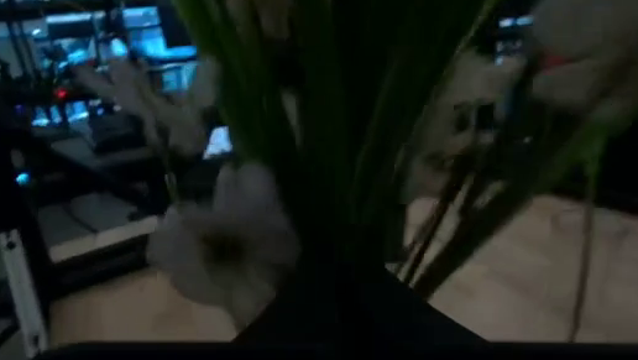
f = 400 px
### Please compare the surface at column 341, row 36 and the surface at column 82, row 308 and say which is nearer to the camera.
That would be the surface at column 341, row 36.

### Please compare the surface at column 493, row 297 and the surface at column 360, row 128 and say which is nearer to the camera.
That would be the surface at column 360, row 128.

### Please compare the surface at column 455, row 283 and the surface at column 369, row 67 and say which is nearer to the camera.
That would be the surface at column 369, row 67.

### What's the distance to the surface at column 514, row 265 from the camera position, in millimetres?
Somewhere near 482 mm.

